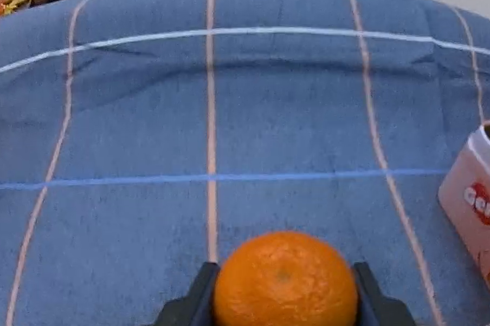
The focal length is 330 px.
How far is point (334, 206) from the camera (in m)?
0.15
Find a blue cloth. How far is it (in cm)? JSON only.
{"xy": [78, 217], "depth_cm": 13.1}
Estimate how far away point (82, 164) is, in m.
0.15
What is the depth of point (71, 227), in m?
0.13
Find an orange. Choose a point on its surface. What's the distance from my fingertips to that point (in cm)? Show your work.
Where the fingertips would meet: pixel (283, 274), depth: about 13.1 cm
Orange: pixel (286, 291), depth: about 8.9 cm
Forward = object depth - fingertip depth = 8.9 - 13.1 = -4.2 cm
Right of the fingertips: about 0.1 cm
Down from the fingertips: about -0.6 cm
Straight-line distance = sqrt(forward^2 + right^2 + down^2) = sqrt((-4.2)^2 + 0.1^2 + (-0.6)^2) = 4.2 cm
